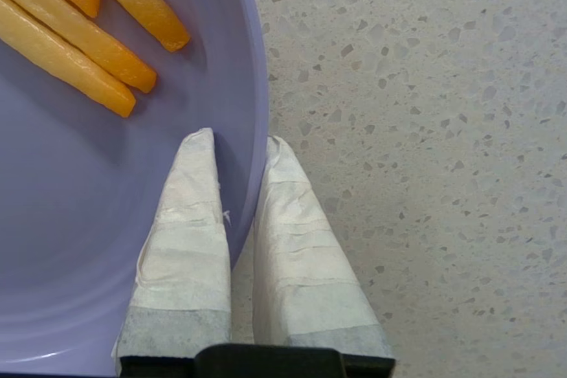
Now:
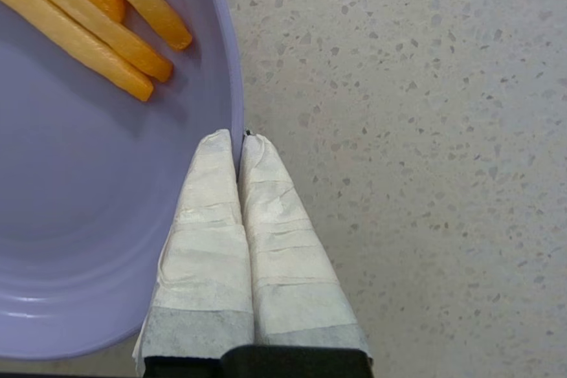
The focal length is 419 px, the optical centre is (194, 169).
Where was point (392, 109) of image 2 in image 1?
[434, 191]
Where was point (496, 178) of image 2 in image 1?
[550, 260]
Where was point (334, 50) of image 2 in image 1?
[369, 129]
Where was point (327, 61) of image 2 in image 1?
[360, 142]
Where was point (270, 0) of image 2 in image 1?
[293, 74]
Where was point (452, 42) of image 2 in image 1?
[507, 116]
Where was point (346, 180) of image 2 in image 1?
[379, 269]
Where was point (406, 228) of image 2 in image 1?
[446, 315]
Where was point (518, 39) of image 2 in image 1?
out of view
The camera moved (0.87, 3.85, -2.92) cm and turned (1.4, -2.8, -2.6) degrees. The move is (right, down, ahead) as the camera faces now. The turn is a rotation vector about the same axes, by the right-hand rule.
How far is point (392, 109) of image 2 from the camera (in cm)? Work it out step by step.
Match in image 1: (434, 191)
Lens distortion: small
With the camera's turn undone = (434, 191) rotated by (-1.4, 2.8, 2.6) degrees = (461, 214)
Shift in y = 214 - 109 = 105 px
Pixels from centre = 214 - 169 = 45 px
Depth = (focal length * move down - pixels from centre * move ahead) / shift = (419 * 3.85 - 45 * (-2.92)) / 105 = (1613.15 - (-131.4)) / 105 = 1744.55 / 105 = 16.6 cm
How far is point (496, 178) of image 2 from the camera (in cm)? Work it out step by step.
Match in image 1: (550, 260)
Lens distortion: small
With the camera's turn undone = (550, 260) rotated by (-1.4, 2.8, 2.6) degrees = (584, 292)
Shift in y = 292 - 178 = 114 px
Pixels from centre = 292 - 169 = 123 px
Depth = (focal length * move down - pixels from centre * move ahead) / shift = (419 * 3.85 - 123 * (-2.92)) / 114 = (1613.15 - (-359.16)) / 114 = 1972.31 / 114 = 17.3 cm
